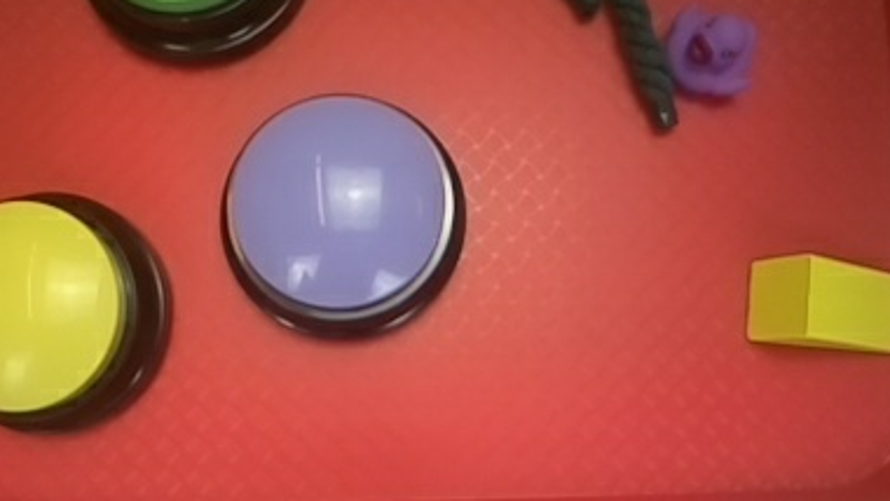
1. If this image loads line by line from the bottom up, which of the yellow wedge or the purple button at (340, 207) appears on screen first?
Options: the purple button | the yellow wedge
the yellow wedge
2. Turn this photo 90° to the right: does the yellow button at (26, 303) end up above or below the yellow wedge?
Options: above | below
above
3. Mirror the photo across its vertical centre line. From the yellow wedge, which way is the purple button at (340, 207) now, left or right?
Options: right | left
right
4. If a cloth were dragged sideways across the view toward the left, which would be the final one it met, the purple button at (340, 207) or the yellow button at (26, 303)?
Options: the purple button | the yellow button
the yellow button
